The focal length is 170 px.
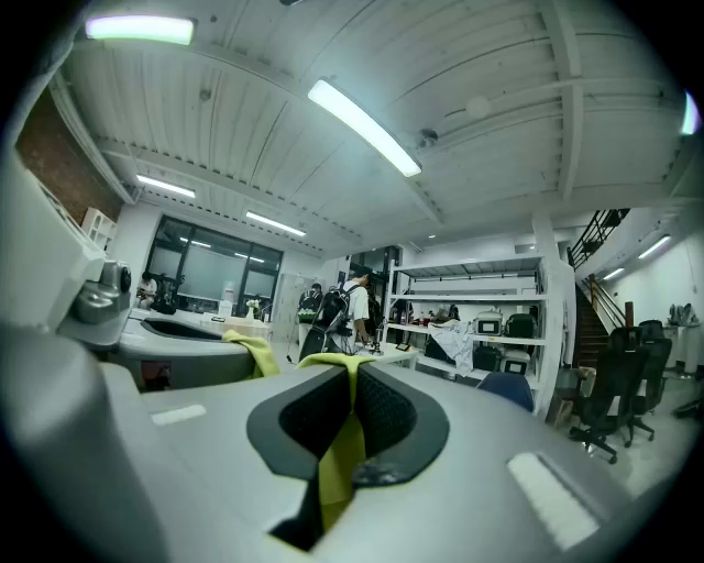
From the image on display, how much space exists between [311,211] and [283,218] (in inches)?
31.34

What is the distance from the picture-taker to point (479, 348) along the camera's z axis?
1.520 m

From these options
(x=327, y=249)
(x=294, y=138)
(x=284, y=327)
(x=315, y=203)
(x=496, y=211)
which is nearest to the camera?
(x=294, y=138)

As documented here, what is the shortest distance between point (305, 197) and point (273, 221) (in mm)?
783

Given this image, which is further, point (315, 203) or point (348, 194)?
point (315, 203)

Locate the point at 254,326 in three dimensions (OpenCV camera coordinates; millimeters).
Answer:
(-1147, 549, 1716)

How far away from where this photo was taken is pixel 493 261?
1.430 metres

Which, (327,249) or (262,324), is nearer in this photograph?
(262,324)

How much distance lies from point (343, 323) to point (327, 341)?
20.2cm

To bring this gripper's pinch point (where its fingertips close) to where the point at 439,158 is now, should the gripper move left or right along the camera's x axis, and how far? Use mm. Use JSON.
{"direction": "right", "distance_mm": 937}

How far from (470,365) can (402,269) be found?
57.82 inches

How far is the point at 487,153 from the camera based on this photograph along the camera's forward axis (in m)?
1.180

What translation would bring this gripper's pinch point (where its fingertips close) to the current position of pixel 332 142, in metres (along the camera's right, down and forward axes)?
(-0.218, -1.510, 1.366)

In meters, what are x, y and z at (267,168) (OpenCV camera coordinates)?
(-1.186, -1.518, 1.893)

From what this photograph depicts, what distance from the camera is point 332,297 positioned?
4.843ft

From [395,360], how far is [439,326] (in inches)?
28.10

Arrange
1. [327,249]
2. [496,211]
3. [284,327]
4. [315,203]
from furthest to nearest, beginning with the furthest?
[327,249] > [284,327] > [315,203] > [496,211]

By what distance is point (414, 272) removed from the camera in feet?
7.972

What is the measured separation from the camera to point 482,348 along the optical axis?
59.09 inches

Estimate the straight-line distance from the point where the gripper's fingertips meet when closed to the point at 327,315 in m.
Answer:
1.444

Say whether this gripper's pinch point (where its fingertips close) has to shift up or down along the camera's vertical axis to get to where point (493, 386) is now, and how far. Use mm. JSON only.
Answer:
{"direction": "down", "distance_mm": 671}

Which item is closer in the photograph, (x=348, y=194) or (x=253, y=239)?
(x=348, y=194)

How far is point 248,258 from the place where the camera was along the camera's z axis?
4.037 meters

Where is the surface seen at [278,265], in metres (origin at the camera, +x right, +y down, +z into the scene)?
(-2.183, -0.382, 4.577)

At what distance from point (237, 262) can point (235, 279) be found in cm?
46.7

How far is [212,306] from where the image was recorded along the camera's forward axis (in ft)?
10.957

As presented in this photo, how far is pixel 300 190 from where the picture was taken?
2.351 meters
